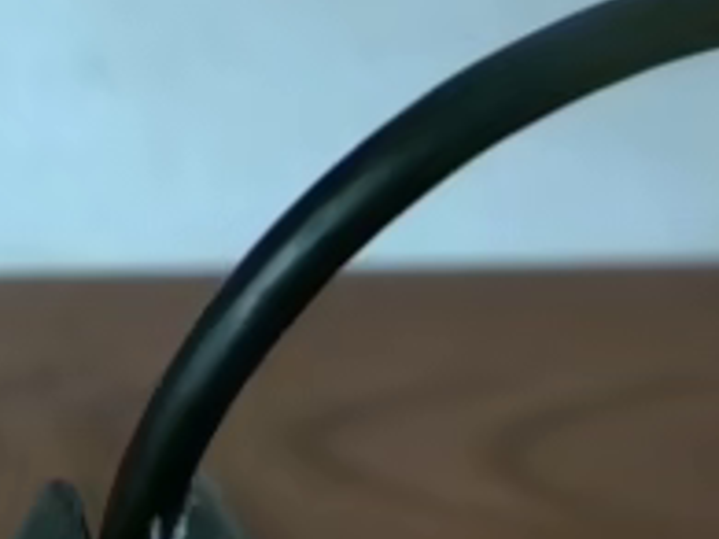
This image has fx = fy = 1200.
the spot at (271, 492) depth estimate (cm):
54.8
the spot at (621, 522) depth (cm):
49.4
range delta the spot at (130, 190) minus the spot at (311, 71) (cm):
9.0
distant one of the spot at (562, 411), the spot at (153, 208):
spot at (153, 208)
